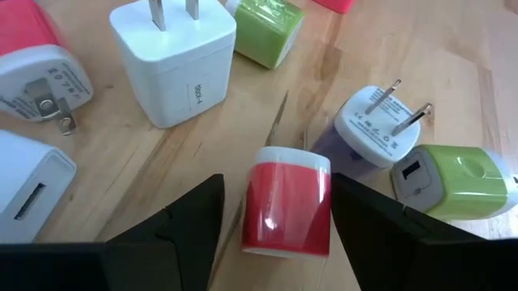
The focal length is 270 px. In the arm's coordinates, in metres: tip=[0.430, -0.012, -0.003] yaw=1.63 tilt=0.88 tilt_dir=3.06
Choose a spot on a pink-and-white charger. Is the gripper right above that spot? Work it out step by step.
Pink-and-white charger: pixel (36, 71)
Spot straight below the gripper: (284, 188)
Gap right in the image ≈ -0.092 m
Gap up in the image ≈ 0.029 m
Image right, in the arm's axes = (cos(yaw), sin(yaw)) = (cos(1.63), sin(1.63)) = (-0.059, 0.998)
Image up, in the arm's axes = (-sin(yaw), cos(yaw)) = (-0.998, -0.059)
Move = gap right × image right + gap up × image up = -0.092 × (-0.059, 0.998) + 0.029 × (-0.998, -0.059) = (-0.024, -0.094) m
Goal = tip + move = (0.430, -0.012) + (-0.024, -0.094) = (0.406, -0.106) m
Length of the move = √((-0.024)² + (-0.094)²) = 0.097 m
Lined up (within 0.02 m)? 0.097 ≥ 0.02, so no
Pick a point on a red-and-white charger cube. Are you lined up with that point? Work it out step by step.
Red-and-white charger cube: pixel (287, 200)
Spot straight below the gripper: (284, 188)
Gap right in the image ≈ -0.004 m
Gap up in the image ≈ -0.011 m
Image right, in the arm's axes = (cos(yaw), sin(yaw)) = (cos(1.63), sin(1.63)) = (-0.059, 0.998)
Image up, in the arm's axes = (-sin(yaw), cos(yaw)) = (-0.998, -0.059)
Move = gap right × image right + gap up × image up = -0.004 × (-0.059, 0.998) + (-0.011) × (-0.998, -0.059) = (0.011, -0.003) m
Goal = tip + move = (0.430, -0.012) + (0.011, -0.003) = (0.441, -0.015) m
Length of the move = √(0.011² + (-0.003)²) = 0.011 m
Lined up (within 0.02 m)? 0.011 < 0.02, so yes
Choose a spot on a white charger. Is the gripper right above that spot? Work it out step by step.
White charger: pixel (171, 58)
Spot straight below the gripper: (284, 188)
Gap right in the image ≈ -0.046 m
Gap up in the image ≈ 0.030 m
Image right, in the arm's axes = (cos(yaw), sin(yaw)) = (cos(1.63), sin(1.63)) = (-0.059, 0.998)
Image up, in the arm's axes = (-sin(yaw), cos(yaw)) = (-0.998, -0.059)
Move = gap right × image right + gap up × image up = -0.046 × (-0.059, 0.998) + 0.030 × (-0.998, -0.059) = (-0.027, -0.048) m
Goal = tip + move = (0.430, -0.012) + (-0.027, -0.048) = (0.403, -0.060) m
Length of the move = √((-0.027)² + (-0.048)²) = 0.055 m
Lined up (within 0.02 m)? 0.055 ≥ 0.02, so no
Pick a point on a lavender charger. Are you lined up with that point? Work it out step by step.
Lavender charger: pixel (376, 124)
Spot straight below the gripper: (284, 188)
Gap right in the image ≈ 0.030 m
Gap up in the image ≈ 0.018 m
Image right, in the arm's axes = (cos(yaw), sin(yaw)) = (cos(1.63), sin(1.63)) = (-0.059, 0.998)
Image up, in the arm's axes = (-sin(yaw), cos(yaw)) = (-0.998, -0.059)
Move = gap right × image right + gap up × image up = 0.030 × (-0.059, 0.998) + 0.018 × (-0.998, -0.059) = (-0.020, 0.029) m
Goal = tip + move = (0.430, -0.012) + (-0.020, 0.029) = (0.410, 0.017) m
Length of the move = √((-0.020)² + 0.029²) = 0.035 m
Lined up (within 0.02 m)? 0.035 ≥ 0.02, so no
